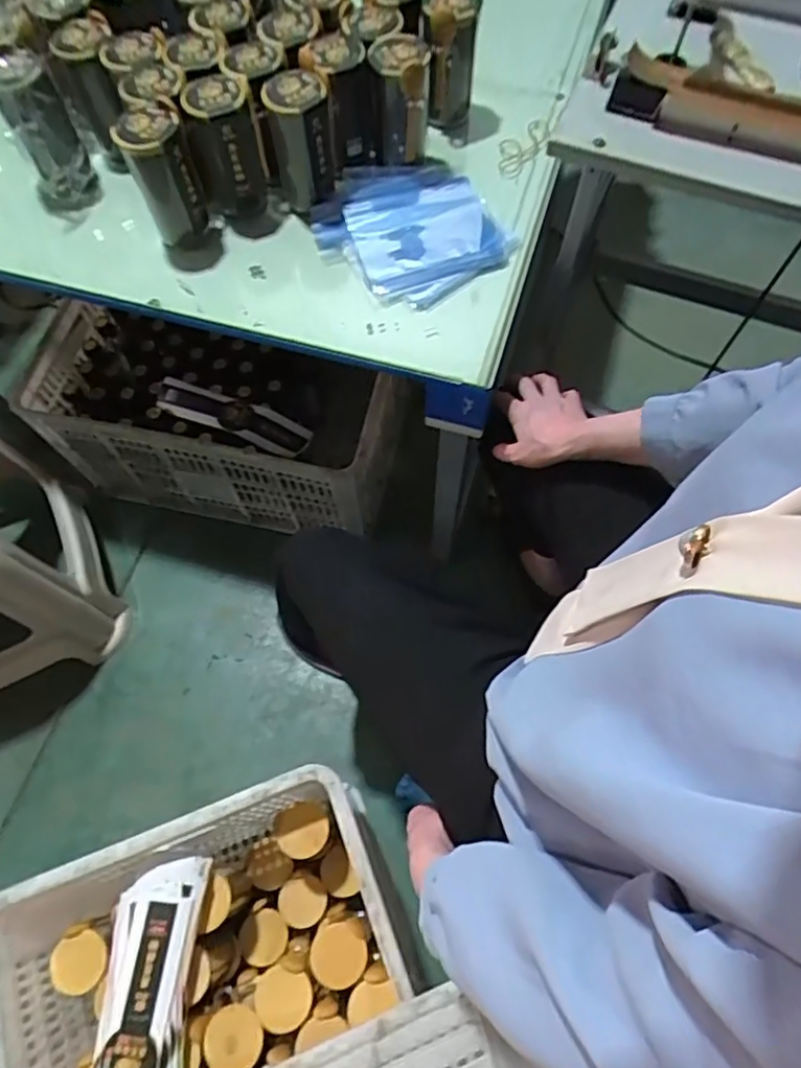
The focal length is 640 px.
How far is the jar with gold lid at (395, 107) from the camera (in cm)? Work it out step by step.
Edges: (396, 33), (411, 164)
Physical span ≈ 16.5 cm
Apparent span = √((411 − 396)² + (164 − 33)²) = 132 px
Distance from the camera = focal length × physical span ÷ apparent span = 640 × 16.5 ÷ 132 = 80.0 cm
